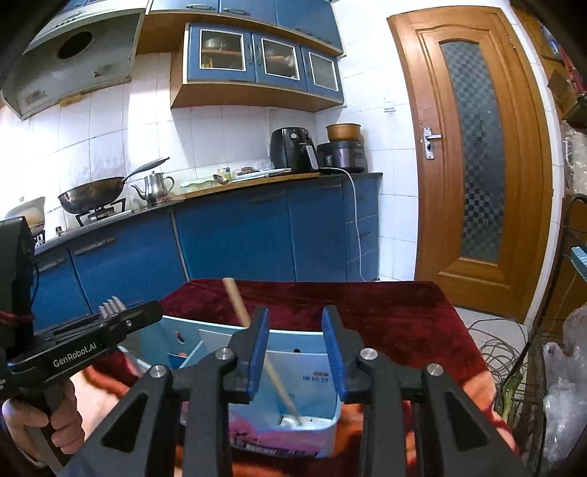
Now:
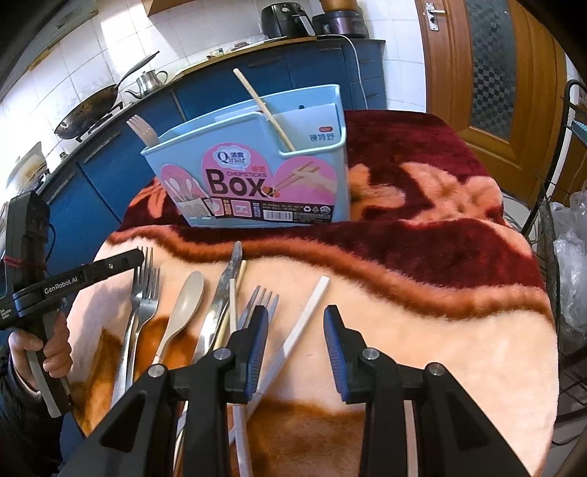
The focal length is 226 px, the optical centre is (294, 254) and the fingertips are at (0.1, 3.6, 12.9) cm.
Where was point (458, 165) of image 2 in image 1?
[455, 367]
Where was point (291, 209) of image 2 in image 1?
[275, 449]
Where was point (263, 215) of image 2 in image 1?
[246, 446]
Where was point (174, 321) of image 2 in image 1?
out of view
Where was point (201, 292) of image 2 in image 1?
out of view
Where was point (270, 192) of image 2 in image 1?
[254, 439]
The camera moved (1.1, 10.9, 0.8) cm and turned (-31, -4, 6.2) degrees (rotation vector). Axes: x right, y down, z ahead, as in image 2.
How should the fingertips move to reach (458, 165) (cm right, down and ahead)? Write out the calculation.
Match in image 1: (455, 367)
Lens distortion: too large to triangulate
Estimated depth ≈ 20.5 cm
Right of the camera ≈ 20.0 cm
Down from the camera ≈ -10.9 cm
Offset = (right, down, depth) − fingertips = (20.0, -10.9, 20.5) − (0.1, 3.6, 12.9) = (19.9, -14.5, 7.6) cm
Is that point where the fingertips would close? no
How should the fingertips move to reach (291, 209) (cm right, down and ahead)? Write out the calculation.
Match in image 1: (275, 449)
Lens distortion: too large to triangulate
Estimated depth ≈ 19.1 cm
Right of the camera = (x − centre x) × depth ÷ focal length = (291 − 294) × 19.1 ÷ 226 = -0.3 cm
Down from the camera = (y − centre y) × depth ÷ focal length = (209 − 254) × 19.1 ÷ 226 = -3.8 cm
Offset = (right, down, depth) − fingertips = (-0.3, -3.8, 19.1) − (0.1, 3.6, 12.9) = (-0.4, -7.4, 6.2) cm
Is that point where the fingertips would close? no
